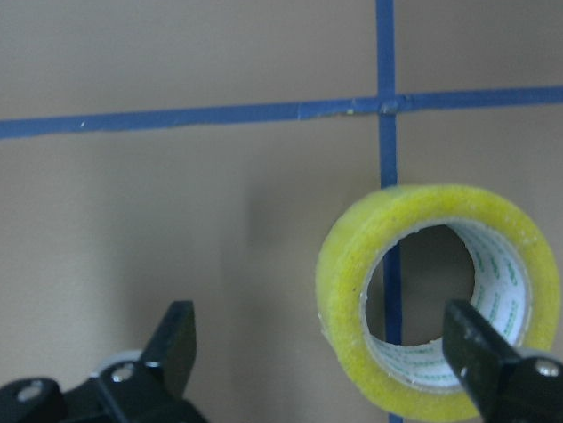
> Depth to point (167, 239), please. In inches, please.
About 9.2 in.
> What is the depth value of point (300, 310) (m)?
About 0.240 m.
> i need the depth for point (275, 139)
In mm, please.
About 232 mm.
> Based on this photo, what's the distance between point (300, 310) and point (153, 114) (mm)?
About 137 mm.
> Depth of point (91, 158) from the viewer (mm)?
About 229 mm.
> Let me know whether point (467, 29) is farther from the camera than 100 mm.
Yes.
